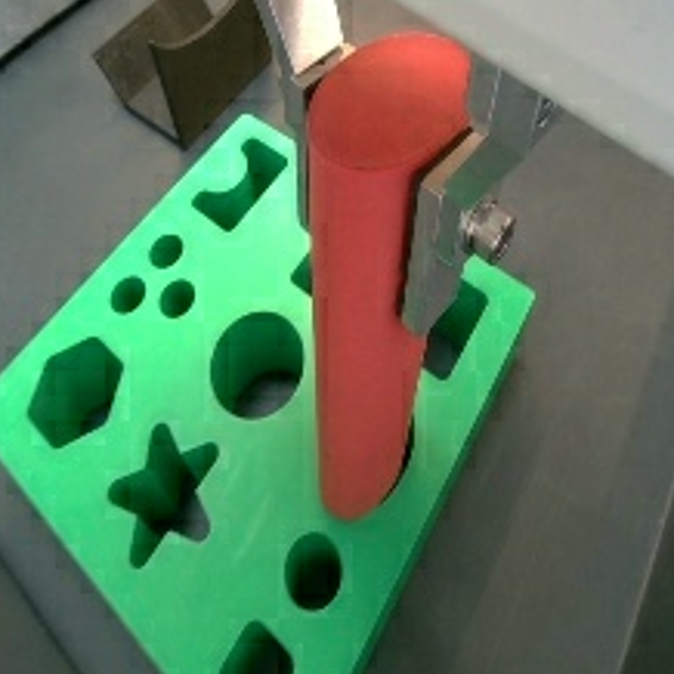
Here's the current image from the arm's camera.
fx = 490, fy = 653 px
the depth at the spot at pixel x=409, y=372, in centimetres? 18
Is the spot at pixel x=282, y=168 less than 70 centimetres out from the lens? Yes
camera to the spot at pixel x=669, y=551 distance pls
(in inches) 10
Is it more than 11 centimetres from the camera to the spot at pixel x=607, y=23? No
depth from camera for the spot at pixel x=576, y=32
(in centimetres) 7
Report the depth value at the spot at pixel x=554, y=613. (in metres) 0.25
